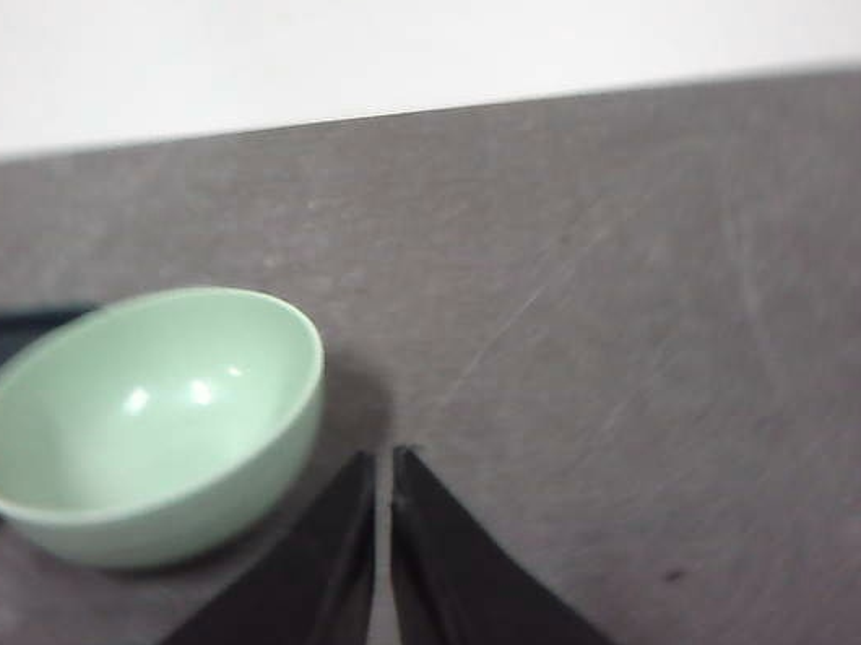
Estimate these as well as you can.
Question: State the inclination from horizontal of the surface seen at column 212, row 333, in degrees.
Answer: 75

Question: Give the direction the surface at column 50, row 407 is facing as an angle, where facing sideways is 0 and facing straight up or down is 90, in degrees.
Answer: 13

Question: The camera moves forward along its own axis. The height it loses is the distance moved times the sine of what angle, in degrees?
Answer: 34

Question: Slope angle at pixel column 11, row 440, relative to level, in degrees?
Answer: 77

